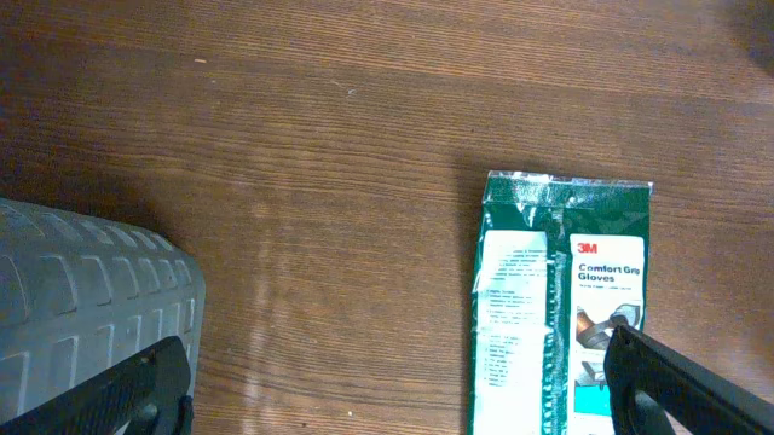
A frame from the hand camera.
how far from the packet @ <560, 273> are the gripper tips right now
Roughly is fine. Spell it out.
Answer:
twenty-four centimetres
